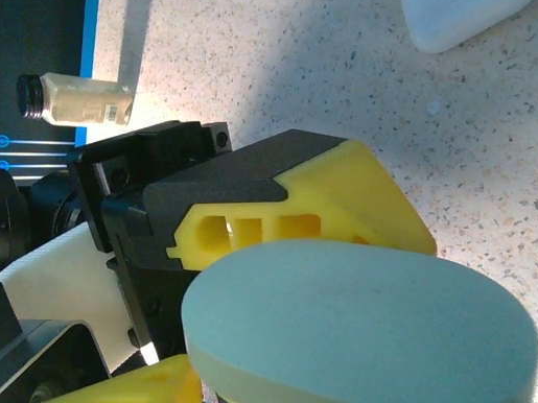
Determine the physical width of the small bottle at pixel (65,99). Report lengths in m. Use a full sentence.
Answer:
A grasp on the small bottle at pixel (65,99) requires a jaw opening of about 0.050 m.
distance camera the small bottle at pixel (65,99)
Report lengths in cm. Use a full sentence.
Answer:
The camera sees the small bottle at pixel (65,99) at a depth of 40.9 cm.
